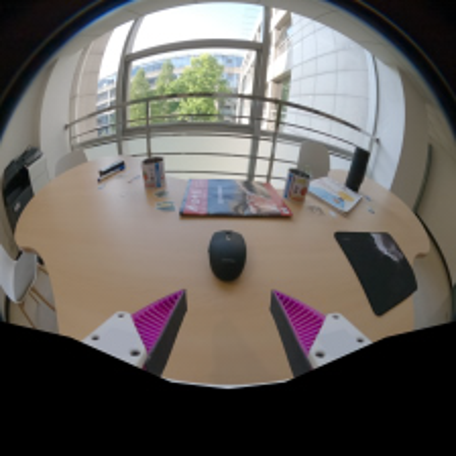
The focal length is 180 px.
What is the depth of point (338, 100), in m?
1.617
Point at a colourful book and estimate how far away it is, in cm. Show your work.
Location: (202, 196)
Opposite edges: (184, 196), (282, 198)
Size in pixels = sqrt((282 - 184)^2 + (198 - 196)^2) = 98 px
Physical size: about 27.4 cm
Depth = focal length * physical size / size in pixels = 180 * 27.4 / 98 = 50.3 cm
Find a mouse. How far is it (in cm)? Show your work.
Location: (226, 249)
Opposite edges: (210, 255), (245, 255)
Size in pixels = 245 - 210 = 35 px
Physical size: about 5.4 cm
Depth = focal length * physical size / size in pixels = 180 * 5.4 / 35 = 27.8 cm
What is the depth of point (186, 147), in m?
1.687
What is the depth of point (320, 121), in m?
1.491
